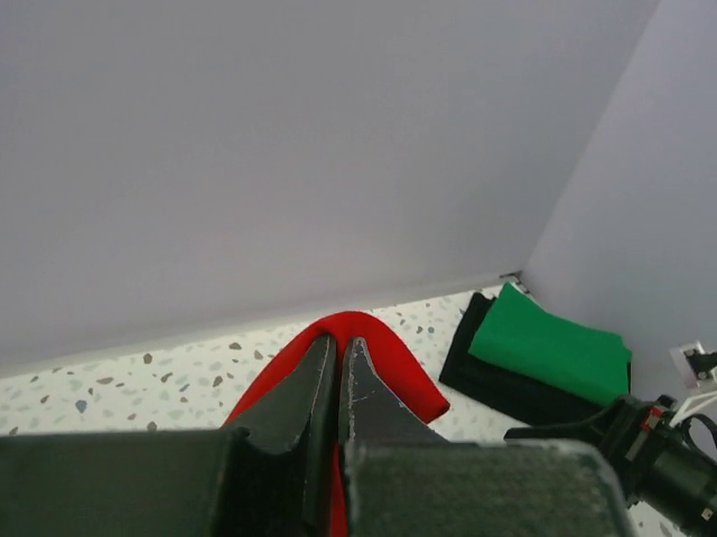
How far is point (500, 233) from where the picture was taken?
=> Around 865 millimeters.
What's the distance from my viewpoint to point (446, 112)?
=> Around 631 millimeters.
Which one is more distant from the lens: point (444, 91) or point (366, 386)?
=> Point (444, 91).
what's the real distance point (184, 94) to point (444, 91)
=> Around 340 millimeters.
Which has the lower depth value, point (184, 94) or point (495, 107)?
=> Point (184, 94).
